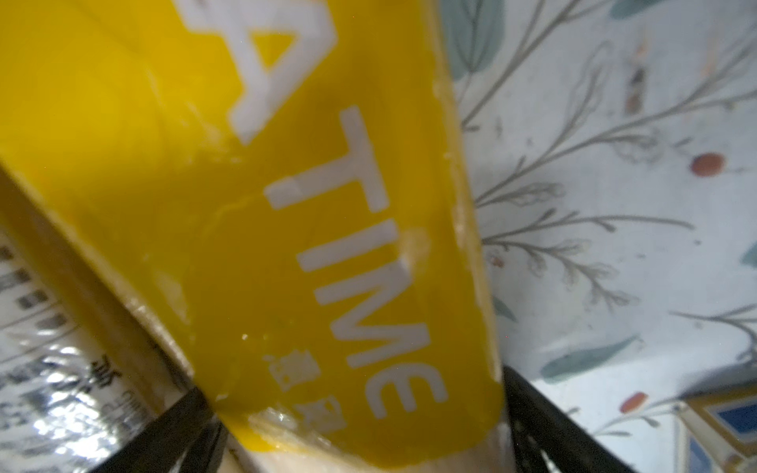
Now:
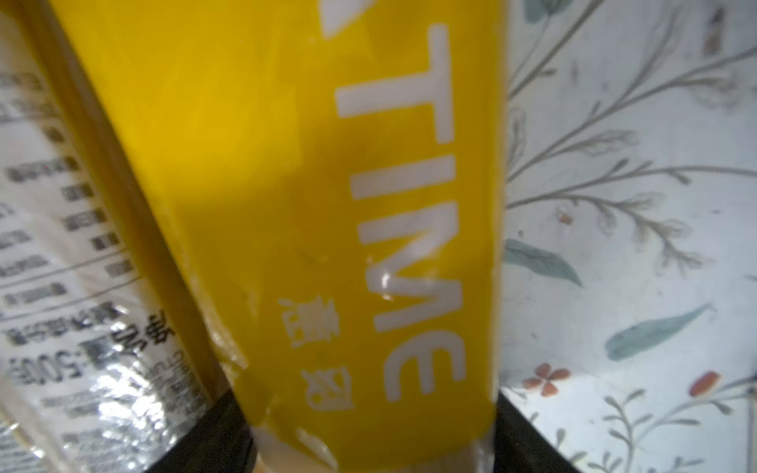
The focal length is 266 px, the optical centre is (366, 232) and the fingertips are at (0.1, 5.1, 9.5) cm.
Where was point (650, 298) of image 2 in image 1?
[581, 330]
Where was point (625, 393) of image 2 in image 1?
[562, 410]
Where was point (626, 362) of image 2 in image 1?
[561, 385]
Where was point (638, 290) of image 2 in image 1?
[569, 324]
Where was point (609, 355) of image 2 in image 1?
[545, 380]
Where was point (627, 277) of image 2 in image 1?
[558, 313]
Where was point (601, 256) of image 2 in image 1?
[533, 294]
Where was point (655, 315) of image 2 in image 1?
[586, 345]
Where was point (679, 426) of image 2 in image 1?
[612, 437]
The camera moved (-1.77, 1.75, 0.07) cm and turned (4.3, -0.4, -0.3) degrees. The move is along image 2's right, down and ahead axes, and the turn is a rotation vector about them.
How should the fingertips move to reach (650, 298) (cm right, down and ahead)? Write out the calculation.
In image 1: (581, 330)
Lens distortion: small
With the camera's turn undone = (581, 330) rotated by (-4.3, 0.4, 0.3) degrees = (590, 355)
Parallax in x = 590 - 650 = -60 px
Pixels from centre = 590 - 366 = 224 px
Depth = (focal length * move right - pixels from centre * move ahead) / parallax = (266 * (-1.77) - 224 * 0.07) / (-60) = (-470.82 - 15.68) / (-60) = -486.5 / (-60) = 8.1 cm
Right of the camera = (x - centre x) * depth / focal length = (650 - 366) * 8.1 / 266 = 8.6 cm
Down from the camera = (y - centre y) * depth / focal length = (298 - 232) * 8.1 / 266 = 2.0 cm
From the fingertips = (right, down, depth) - fingertips = (8.6, 2.0, 8.1) - (0.1, 5.1, 9.5) = (8.5, -3.1, -1.4) cm
Is that point where the fingertips would close? no
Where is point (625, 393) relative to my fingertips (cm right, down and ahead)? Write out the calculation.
In image 1: (562, 410)
Lens distortion: small
With the camera's turn undone = (562, 410) rotated by (-4.3, 0.4, 0.3) degrees = (575, 443)
Parallax in x = 575 - 625 = -50 px
Pixels from centre = 575 - 366 = 209 px
Depth = (focal length * move right - pixels from centre * move ahead) / parallax = (266 * (-1.77) - 209 * 0.07) / (-50) = (-470.82 - 14.63) / (-50) = -485.45 / (-50) = 9.7 cm
Right of the camera ≈ 9.5 cm
Down from the camera ≈ 5.5 cm
From the fingertips = (right, down, depth) - fingertips = (9.5, 5.5, 9.7) - (0.1, 5.1, 9.5) = (9.4, 0.4, 0.2) cm
Is that point where the fingertips would close? no
